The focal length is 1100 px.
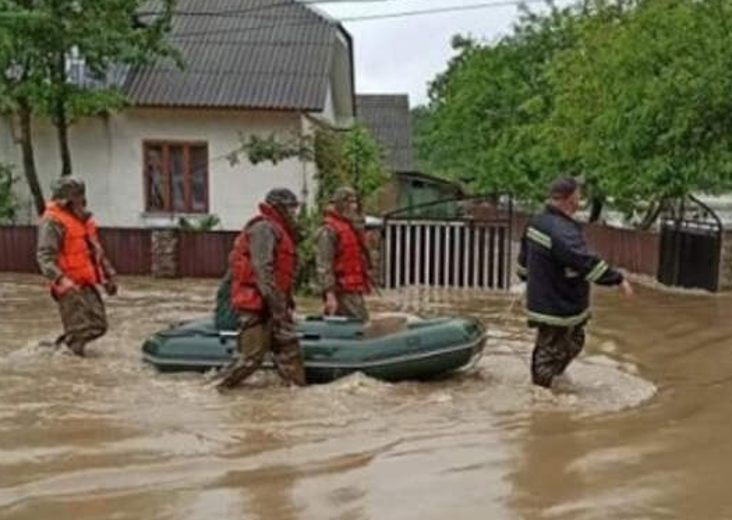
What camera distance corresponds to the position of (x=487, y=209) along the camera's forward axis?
27.4 meters

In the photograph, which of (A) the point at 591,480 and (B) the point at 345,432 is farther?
(B) the point at 345,432

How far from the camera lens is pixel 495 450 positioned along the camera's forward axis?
6583 mm

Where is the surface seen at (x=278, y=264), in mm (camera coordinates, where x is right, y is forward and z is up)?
(-659, 8223, -31)

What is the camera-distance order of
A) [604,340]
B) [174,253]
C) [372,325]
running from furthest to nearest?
[174,253]
[604,340]
[372,325]

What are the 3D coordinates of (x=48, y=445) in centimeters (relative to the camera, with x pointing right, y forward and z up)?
(-193, 663, -113)

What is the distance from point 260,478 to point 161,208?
51.5ft

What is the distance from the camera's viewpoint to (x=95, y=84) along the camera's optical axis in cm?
2020

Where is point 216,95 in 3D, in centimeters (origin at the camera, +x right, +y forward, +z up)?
(-278, 2044, 307)

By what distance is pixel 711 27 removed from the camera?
1676cm

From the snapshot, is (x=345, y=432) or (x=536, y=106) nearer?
(x=345, y=432)

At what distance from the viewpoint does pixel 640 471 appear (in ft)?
20.0

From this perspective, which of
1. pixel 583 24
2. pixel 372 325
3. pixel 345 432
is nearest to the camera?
pixel 345 432

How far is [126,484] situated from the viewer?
5774 millimetres

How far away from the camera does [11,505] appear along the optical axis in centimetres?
538

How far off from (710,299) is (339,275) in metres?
7.70

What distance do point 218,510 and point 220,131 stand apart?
16.0 metres

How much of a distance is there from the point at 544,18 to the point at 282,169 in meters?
12.0

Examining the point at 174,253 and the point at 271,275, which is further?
the point at 174,253

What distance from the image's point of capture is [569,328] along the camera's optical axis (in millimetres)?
7978

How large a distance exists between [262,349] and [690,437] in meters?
3.15

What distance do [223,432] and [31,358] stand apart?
3.27 metres

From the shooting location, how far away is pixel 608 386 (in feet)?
28.5
